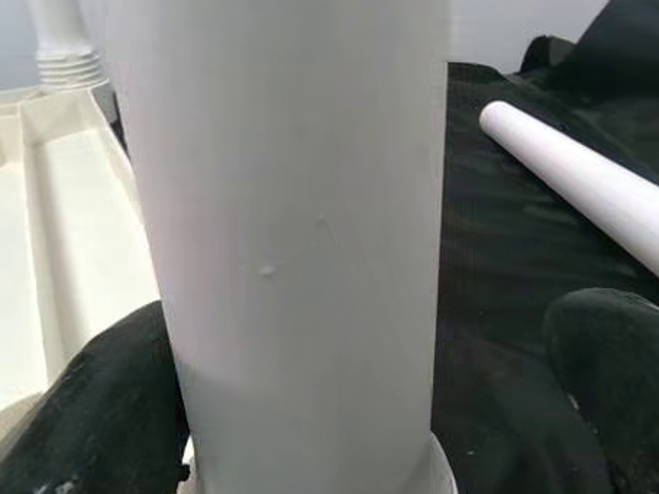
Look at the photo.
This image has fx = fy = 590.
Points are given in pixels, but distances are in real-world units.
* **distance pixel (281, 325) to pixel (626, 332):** 0.047 metres
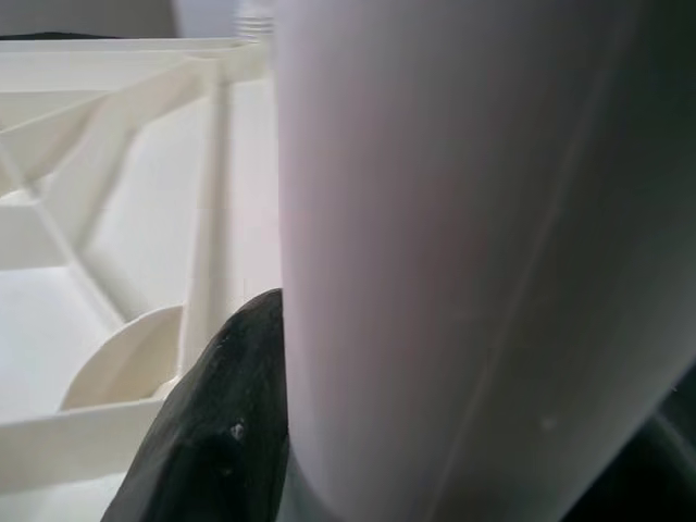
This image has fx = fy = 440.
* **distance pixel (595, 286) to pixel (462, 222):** 0.017 metres
